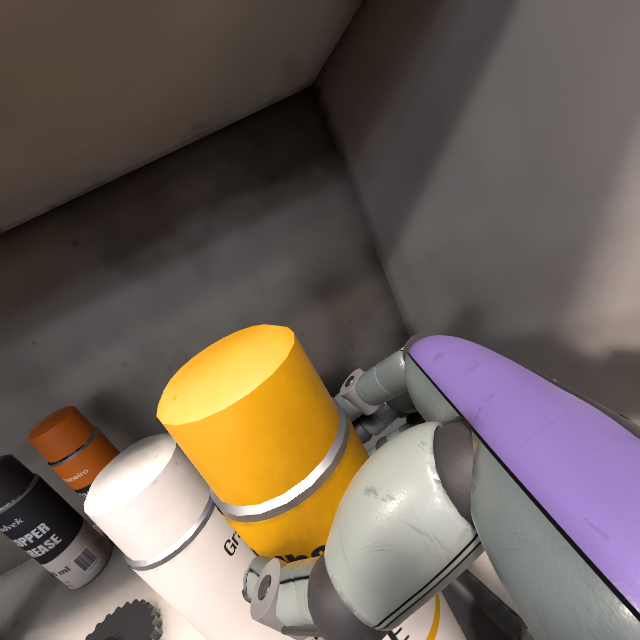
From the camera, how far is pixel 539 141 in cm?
19.1

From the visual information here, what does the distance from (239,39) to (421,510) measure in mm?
290

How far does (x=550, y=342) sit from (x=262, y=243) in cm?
38.1

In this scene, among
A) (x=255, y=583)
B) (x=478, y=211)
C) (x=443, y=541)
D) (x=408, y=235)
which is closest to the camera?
(x=443, y=541)

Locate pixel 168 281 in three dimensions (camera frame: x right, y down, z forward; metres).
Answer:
(-0.216, -0.055, 0.502)

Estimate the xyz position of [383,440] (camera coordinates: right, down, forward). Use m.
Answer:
(0.033, 0.062, 0.181)

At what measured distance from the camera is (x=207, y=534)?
0.203 metres

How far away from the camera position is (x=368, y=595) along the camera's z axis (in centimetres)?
7.7

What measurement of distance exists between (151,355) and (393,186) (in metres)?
0.414

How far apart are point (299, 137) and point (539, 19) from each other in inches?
14.36

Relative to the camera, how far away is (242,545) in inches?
8.80

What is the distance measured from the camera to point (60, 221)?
45.1cm

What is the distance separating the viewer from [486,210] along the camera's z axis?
26.0 cm

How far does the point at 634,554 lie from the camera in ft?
0.144

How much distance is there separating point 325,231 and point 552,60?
0.379m

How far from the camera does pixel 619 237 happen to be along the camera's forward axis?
17.6cm

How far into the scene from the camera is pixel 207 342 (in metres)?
0.541

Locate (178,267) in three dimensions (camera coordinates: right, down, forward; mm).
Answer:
(-201, -74, 499)

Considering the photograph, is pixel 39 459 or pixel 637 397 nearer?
pixel 637 397

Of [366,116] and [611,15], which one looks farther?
[366,116]

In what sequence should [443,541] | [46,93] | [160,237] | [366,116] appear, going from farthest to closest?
[160,237] → [366,116] → [46,93] → [443,541]

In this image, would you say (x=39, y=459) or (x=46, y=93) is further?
(x=39, y=459)

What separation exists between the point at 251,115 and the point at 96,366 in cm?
41.6
